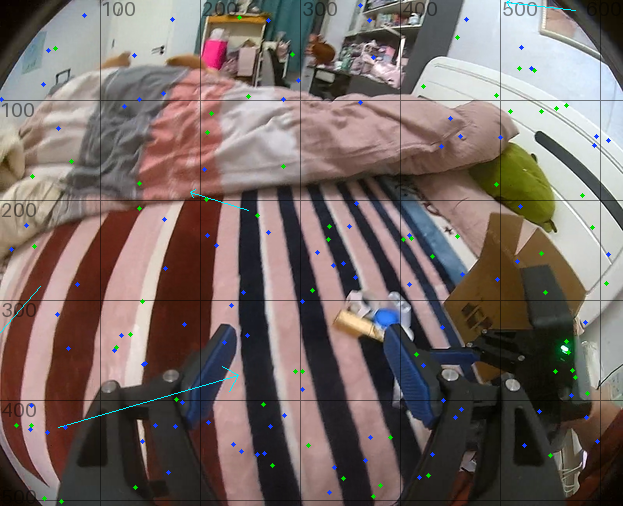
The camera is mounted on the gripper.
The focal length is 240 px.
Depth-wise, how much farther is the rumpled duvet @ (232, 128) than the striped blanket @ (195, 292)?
Around 120mm
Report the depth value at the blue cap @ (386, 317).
Around 269mm
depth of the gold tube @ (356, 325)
Around 265mm
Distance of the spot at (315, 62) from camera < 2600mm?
Yes
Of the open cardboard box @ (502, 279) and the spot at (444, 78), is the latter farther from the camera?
Yes
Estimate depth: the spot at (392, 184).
Around 600mm
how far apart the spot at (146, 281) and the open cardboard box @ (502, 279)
Around 432mm
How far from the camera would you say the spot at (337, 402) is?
Around 210mm
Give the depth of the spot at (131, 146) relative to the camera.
Around 304mm
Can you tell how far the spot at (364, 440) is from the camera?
Around 184mm
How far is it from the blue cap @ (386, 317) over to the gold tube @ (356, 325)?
Around 37mm
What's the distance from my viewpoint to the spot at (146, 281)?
Around 247mm
